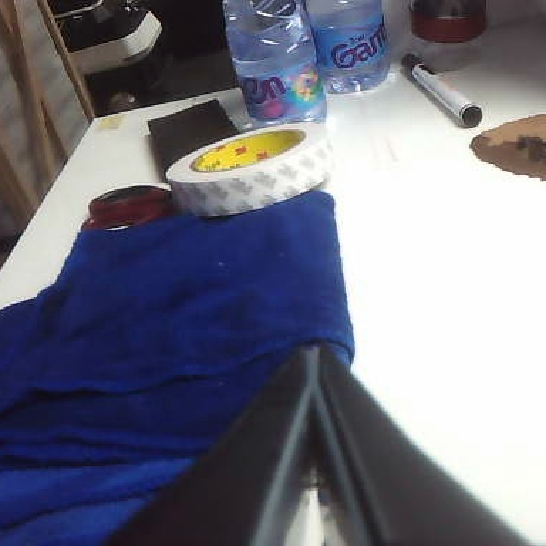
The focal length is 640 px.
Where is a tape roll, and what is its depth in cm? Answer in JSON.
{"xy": [252, 169], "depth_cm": 41.4}
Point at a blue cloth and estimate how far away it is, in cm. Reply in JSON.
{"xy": [104, 381], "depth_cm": 31.6}
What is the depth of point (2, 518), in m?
0.27
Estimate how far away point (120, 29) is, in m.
2.78
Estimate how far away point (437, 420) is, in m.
0.27
